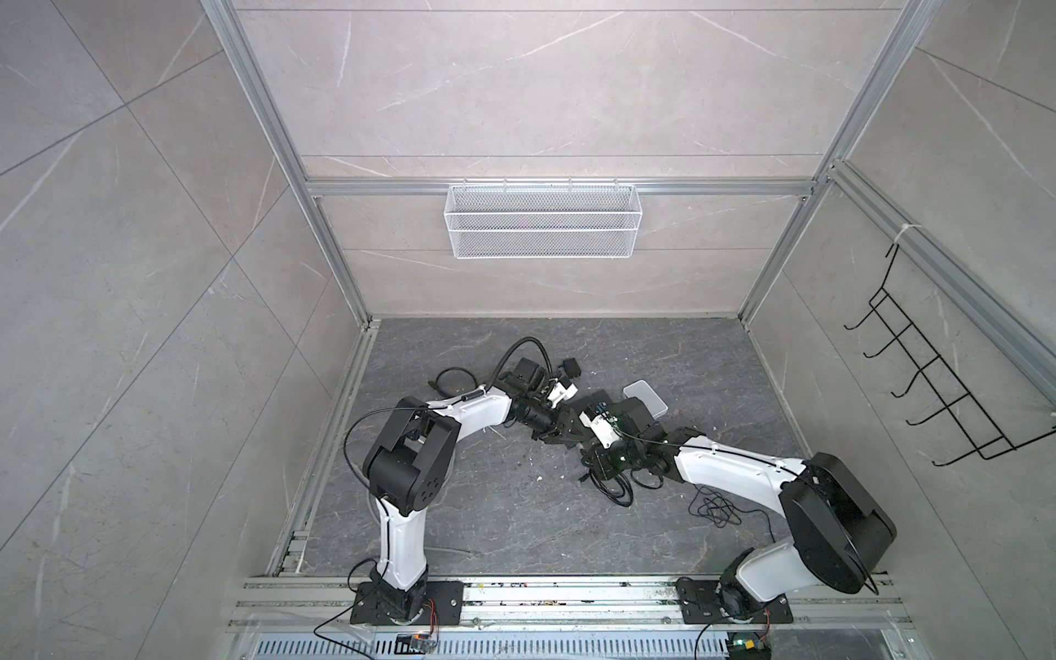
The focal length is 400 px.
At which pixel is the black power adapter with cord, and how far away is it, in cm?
(572, 368), 109.8 cm
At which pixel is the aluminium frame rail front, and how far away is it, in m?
(262, 602), 0.764 m
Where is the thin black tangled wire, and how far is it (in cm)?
(708, 502), 86.9 cm
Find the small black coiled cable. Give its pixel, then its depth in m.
(434, 384), 1.062 m
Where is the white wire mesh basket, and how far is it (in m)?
(603, 225), 0.909 m
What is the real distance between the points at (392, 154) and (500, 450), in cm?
71.9
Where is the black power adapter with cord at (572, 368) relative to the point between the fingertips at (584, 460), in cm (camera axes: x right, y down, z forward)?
-0.8, -19.4, 21.5
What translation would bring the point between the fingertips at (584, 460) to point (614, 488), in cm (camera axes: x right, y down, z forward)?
6.7, 6.4, 0.9
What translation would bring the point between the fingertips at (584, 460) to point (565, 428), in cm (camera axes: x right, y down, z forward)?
-4.6, -8.3, -6.4
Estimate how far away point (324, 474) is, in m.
0.93
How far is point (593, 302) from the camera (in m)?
1.24
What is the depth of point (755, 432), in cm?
99.0
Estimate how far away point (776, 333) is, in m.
1.14
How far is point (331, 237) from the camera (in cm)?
103.7
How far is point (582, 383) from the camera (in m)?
1.08
